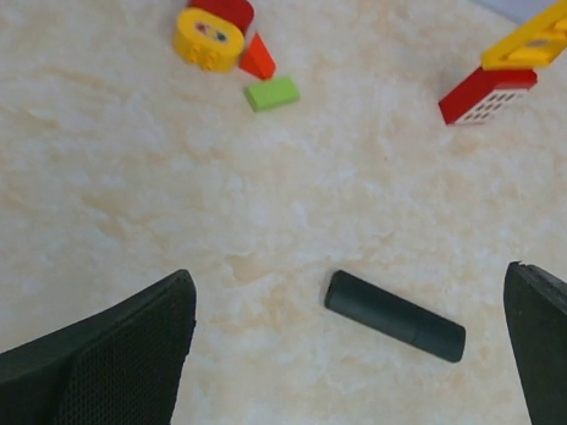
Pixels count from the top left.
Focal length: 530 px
(1) Along the viewing direction, how far away is the spot at pixel column 153, row 401 in cm? Format: JSON
Solution: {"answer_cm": 11.9}
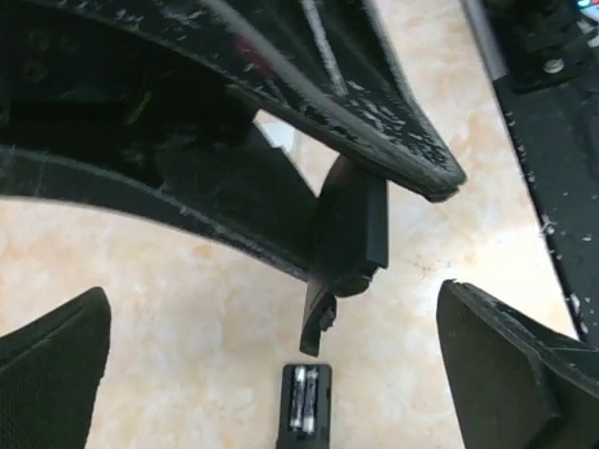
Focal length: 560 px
(2) Along the viewing direction, how far away is the spot at pixel column 254, row 324 in cm? Format: JSON
Solution: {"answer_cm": 45.5}
